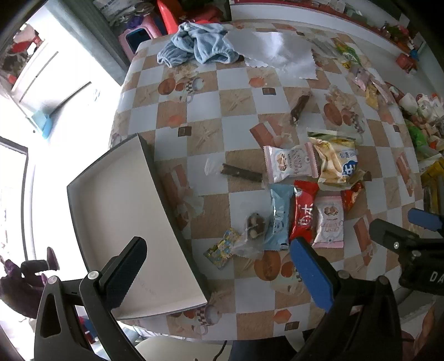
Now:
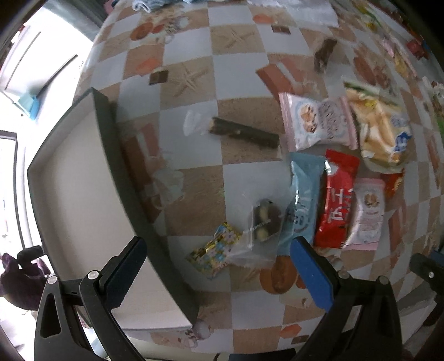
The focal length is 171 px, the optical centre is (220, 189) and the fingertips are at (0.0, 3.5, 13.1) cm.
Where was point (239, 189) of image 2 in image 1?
[238, 207]
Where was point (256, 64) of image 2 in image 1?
[250, 124]
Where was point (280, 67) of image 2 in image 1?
[266, 125]
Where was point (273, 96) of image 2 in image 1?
[260, 148]
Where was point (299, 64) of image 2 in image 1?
[279, 121]
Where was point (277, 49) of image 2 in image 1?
[265, 110]
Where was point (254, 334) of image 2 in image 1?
[253, 318]
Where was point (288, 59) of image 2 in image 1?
[272, 117]
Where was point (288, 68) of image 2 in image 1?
[271, 125]
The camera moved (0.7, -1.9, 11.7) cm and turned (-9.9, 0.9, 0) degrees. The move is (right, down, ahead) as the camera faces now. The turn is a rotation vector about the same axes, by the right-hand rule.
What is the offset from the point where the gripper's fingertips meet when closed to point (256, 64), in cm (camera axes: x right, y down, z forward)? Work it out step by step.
In image 1: (250, 124)
Lens distortion: too large to triangulate
Depth ≈ 17.8 cm
Right of the camera ≈ 4.8 cm
Down from the camera ≈ -16.5 cm
From the fingertips = (right, down, depth) − fingertips = (4.8, -16.5, 17.8) − (0.0, 3.5, 13.1) = (4.8, -20.0, 4.7) cm
Would the fingertips close on that exact spot? no
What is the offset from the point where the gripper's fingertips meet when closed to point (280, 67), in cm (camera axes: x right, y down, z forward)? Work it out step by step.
In image 1: (266, 125)
Lens distortion: too large to triangulate
Depth ≈ 17.7 cm
Right of the camera ≈ 8.1 cm
Down from the camera ≈ -16.5 cm
From the fingertips = (right, down, depth) − fingertips = (8.1, -16.5, 17.7) − (0.0, 3.5, 13.1) = (8.1, -20.0, 4.6) cm
Would the fingertips close on that exact spot? no
